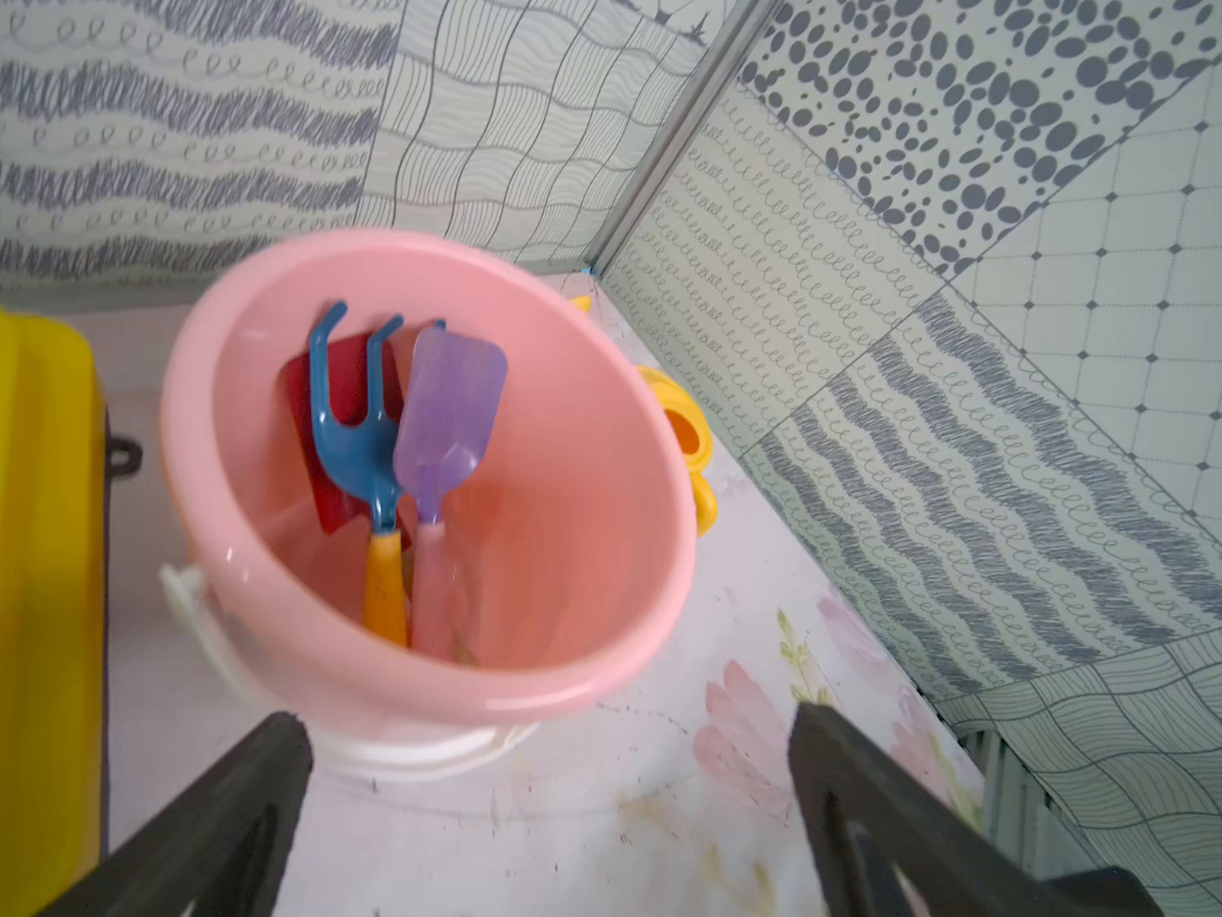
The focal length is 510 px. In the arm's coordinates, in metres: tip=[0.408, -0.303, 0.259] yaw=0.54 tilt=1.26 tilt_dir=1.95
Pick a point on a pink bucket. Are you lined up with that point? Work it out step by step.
Pink bucket: pixel (461, 691)
Where the gripper would land, going straight down: (343, 877)
Error right in the picture ≈ -0.003 m
Error up in the picture ≈ 0.025 m
Picture right, in the arm's axes = (cos(yaw), sin(yaw)) = (cos(0.54), sin(0.54)) = (0.858, 0.514)
Picture up, in the arm's axes = (-sin(yaw), cos(yaw)) = (-0.514, 0.858)
Move = error right · picture right + error up · picture up = -0.003 · (0.858, 0.514) + 0.025 · (-0.514, 0.858) = (-0.015, 0.020) m
New position = tip + move = (0.408, -0.303) + (-0.015, 0.020) = (0.393, -0.283) m
Distance to move = √((-0.015)² + 0.020²) = 0.025 m
Lined up (within 0.02 m)? 0.025 ≥ 0.02, so no
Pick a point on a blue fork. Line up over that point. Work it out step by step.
Blue fork: pixel (357, 437)
Where the gripper would land, going straight down: (343, 877)
Error right in the picture ≈ -0.052 m, after correcting for the viewing angle (in raw pixels, the point is right of the landing spot)
Error up in the picture ≈ 0.152 m
Picture right, in the arm's axes = (cos(yaw), sin(yaw)) = (cos(0.54), sin(0.54)) = (0.858, 0.514)
Picture up, in the arm's axes = (-sin(yaw), cos(yaw)) = (-0.514, 0.858)
Move = error right · picture right + error up · picture up = -0.052 · (0.858, 0.514) + 0.152 · (-0.514, 0.858) = (-0.123, 0.104) m
New position = tip + move = (0.408, -0.303) + (-0.123, 0.104) = (0.285, -0.199) m
Distance to move = √((-0.123)² + 0.104²) = 0.161 m
Lined up before moving (within 0.02 m)? 0.161 ≥ 0.02, so no
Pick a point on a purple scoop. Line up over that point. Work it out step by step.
Purple scoop: pixel (451, 396)
Where the gripper would land, going straight down: (343, 877)
Error right in the picture ≈ -0.013 m, after correcting for the viewing angle (in raw pixels, the point is right of the landing spot)
Error up in the picture ≈ 0.181 m
Picture right, in the arm's axes = (cos(yaw), sin(yaw)) = (cos(0.54), sin(0.54)) = (0.858, 0.514)
Picture up, in the arm's axes = (-sin(yaw), cos(yaw)) = (-0.514, 0.858)
Move = error right · picture right + error up · picture up = -0.013 · (0.858, 0.514) + 0.181 · (-0.514, 0.858) = (-0.104, 0.149) m
New position = tip + move = (0.408, -0.303) + (-0.104, 0.149) = (0.304, -0.154) m
Distance to move = √((-0.104)² + 0.149²) = 0.182 m
Lined up before moving (within 0.02 m)? 0.182 ≥ 0.02, so no
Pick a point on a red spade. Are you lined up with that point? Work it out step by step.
Red spade: pixel (341, 374)
Where the gripper would land, going straight down: (343, 877)
Error right in the picture ≈ -0.068 m
Error up in the picture ≈ 0.174 m
Picture right, in the arm's axes = (cos(yaw), sin(yaw)) = (cos(0.54), sin(0.54)) = (0.858, 0.514)
Picture up, in the arm's axes = (-sin(yaw), cos(yaw)) = (-0.514, 0.858)
Move = error right · picture right + error up · picture up = -0.068 · (0.858, 0.514) + 0.174 · (-0.514, 0.858) = (-0.148, 0.114) m
New position = tip + move = (0.408, -0.303) + (-0.148, 0.114) = (0.260, -0.189) m
Distance to move = √((-0.148)² + 0.114²) = 0.187 m
Lined up (within 0.02 m)? 0.187 ≥ 0.02, so no
